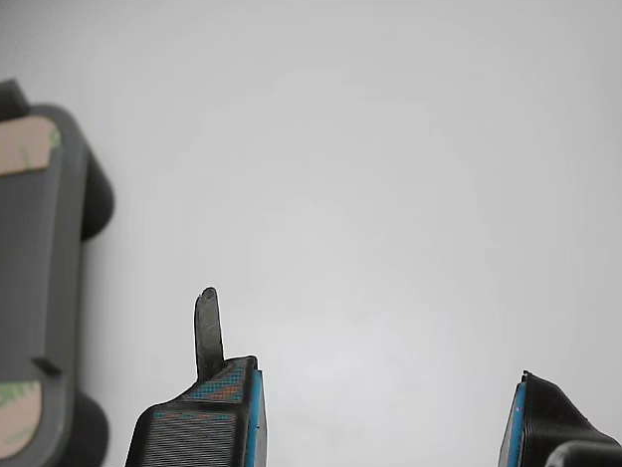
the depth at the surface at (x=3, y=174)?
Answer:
28.1 cm
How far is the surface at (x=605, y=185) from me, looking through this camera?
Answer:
30.6 cm
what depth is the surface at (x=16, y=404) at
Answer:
23.3 cm
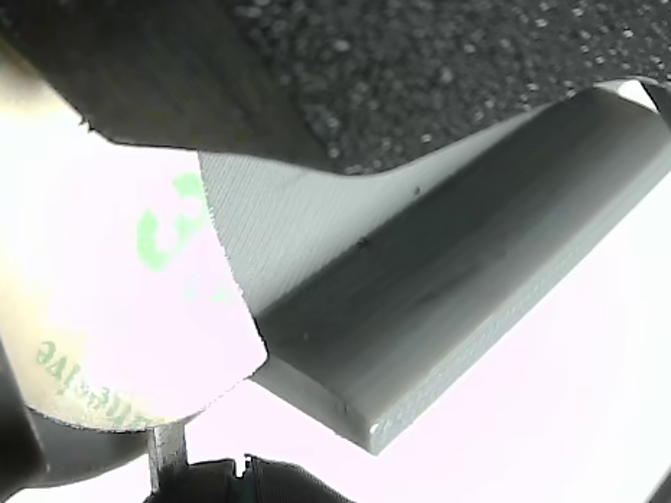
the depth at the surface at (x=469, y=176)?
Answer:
15.0 cm
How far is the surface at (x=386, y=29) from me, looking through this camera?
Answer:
6.1 cm
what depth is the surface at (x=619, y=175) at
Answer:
15.2 cm
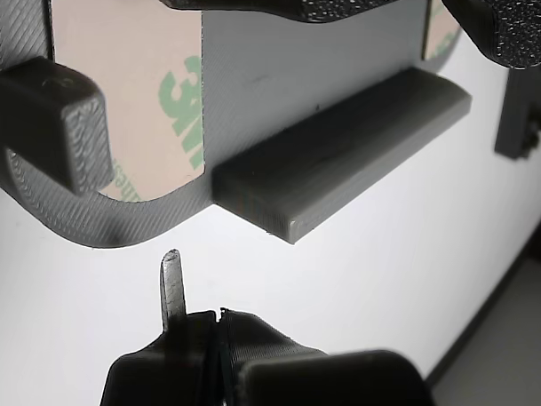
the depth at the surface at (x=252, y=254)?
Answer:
25.3 cm
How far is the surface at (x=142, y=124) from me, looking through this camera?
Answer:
10.6 cm
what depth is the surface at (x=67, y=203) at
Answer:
9.9 cm
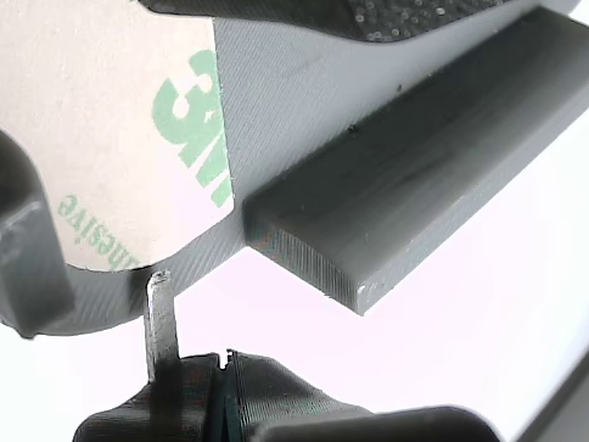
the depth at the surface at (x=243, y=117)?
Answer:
11.0 cm
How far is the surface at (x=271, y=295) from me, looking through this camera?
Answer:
24.0 cm
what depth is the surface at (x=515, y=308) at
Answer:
44.2 cm
